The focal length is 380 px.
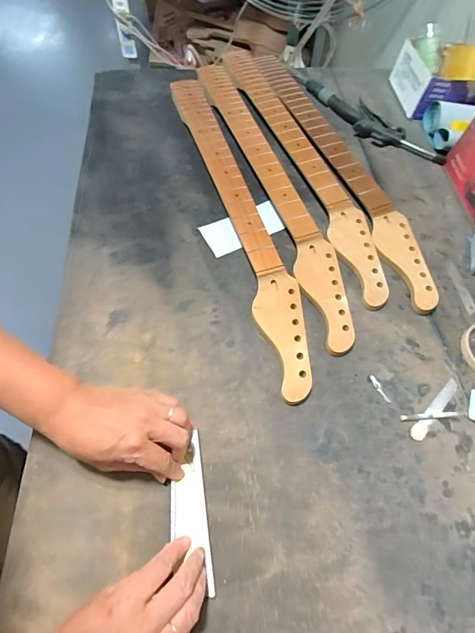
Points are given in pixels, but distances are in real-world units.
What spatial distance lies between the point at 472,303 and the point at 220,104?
568 millimetres

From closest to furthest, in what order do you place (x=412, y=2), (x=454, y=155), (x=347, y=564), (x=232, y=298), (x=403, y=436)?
(x=347, y=564) < (x=403, y=436) < (x=232, y=298) < (x=454, y=155) < (x=412, y=2)

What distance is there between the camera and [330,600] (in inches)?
15.40

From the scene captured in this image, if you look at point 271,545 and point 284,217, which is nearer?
point 271,545

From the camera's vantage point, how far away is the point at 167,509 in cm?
43.1

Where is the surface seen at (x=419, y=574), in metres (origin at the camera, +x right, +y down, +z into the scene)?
(0.189, 0.264, 0.398)

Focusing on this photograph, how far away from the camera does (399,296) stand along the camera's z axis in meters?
0.542

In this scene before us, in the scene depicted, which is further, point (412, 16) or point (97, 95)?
point (412, 16)

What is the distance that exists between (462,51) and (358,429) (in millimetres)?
722

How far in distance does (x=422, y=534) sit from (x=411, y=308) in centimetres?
27.8

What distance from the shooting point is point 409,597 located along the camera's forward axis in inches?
15.41

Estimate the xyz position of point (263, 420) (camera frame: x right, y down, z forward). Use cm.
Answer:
(3.3, 12.6, 47.1)

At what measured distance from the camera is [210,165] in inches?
24.72

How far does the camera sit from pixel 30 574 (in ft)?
1.295

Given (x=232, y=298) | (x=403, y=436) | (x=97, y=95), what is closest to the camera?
(x=403, y=436)

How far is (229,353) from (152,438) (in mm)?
157

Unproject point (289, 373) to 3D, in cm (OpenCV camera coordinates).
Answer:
(6.7, 7.0, 47.9)

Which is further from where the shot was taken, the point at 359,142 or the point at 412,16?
the point at 412,16

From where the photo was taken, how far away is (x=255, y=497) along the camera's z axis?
433 mm

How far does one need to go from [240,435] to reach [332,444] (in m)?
0.111

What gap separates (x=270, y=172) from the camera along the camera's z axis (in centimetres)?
61.8

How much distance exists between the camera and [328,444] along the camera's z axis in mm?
459

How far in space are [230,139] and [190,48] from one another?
129.4 cm
